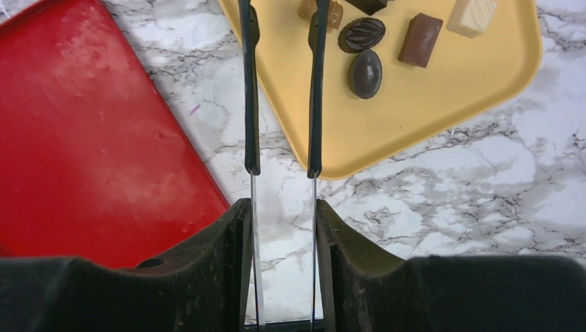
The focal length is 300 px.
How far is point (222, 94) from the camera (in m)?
0.24
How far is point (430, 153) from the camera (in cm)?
28.0
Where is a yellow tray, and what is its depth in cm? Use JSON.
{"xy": [481, 69], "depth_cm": 25.5}
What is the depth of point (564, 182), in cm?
30.4
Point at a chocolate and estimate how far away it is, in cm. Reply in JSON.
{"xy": [423, 29], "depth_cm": 22.6}
